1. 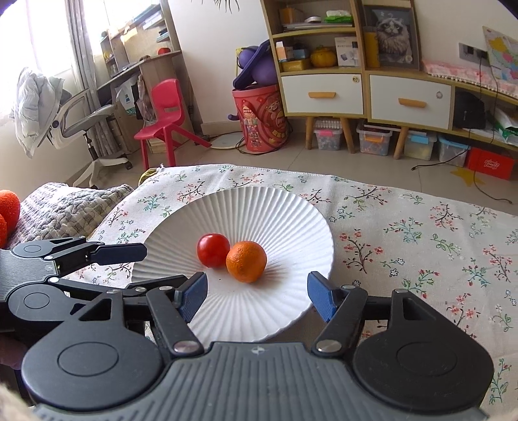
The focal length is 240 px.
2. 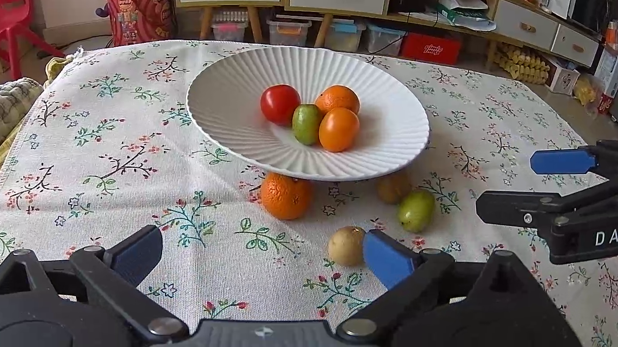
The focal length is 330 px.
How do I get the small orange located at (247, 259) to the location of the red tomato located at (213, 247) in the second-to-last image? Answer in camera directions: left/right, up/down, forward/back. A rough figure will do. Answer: 4 cm left, then 1 cm up, then 3 cm forward.
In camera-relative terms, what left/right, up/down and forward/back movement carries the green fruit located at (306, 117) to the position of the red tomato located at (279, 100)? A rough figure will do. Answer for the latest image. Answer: 2 cm left, then 2 cm up, then 2 cm forward.
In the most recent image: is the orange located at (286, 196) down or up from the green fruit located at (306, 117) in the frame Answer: Down.
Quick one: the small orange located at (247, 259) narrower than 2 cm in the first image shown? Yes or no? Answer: No.
